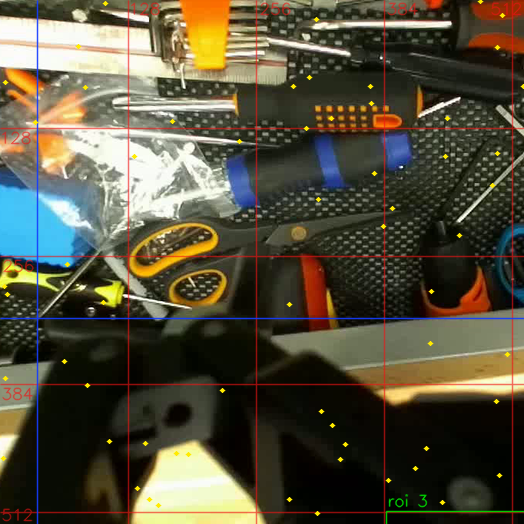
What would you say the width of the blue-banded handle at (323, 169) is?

Maybe 33 mm.

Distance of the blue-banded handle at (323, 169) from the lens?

Maybe 339 mm.

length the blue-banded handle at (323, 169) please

Looks like 112 mm.

